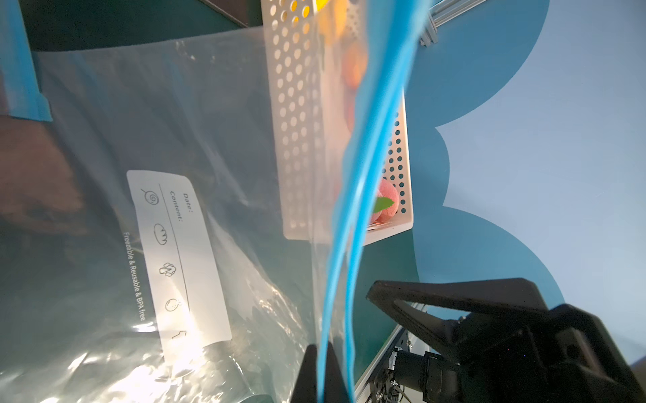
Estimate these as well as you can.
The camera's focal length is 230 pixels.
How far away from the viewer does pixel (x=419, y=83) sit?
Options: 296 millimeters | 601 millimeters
601 millimeters
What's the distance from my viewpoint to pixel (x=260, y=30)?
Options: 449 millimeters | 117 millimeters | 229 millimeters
229 millimeters
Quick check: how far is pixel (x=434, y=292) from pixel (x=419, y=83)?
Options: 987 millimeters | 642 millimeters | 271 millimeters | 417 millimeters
642 millimeters
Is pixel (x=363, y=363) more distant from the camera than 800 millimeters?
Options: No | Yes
No
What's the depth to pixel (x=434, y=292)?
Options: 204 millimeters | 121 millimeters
121 millimeters
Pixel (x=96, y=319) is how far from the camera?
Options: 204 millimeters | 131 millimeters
131 millimeters
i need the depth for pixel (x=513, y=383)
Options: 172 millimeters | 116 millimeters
116 millimeters
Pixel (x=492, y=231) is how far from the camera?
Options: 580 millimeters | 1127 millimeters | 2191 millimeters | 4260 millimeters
580 millimeters
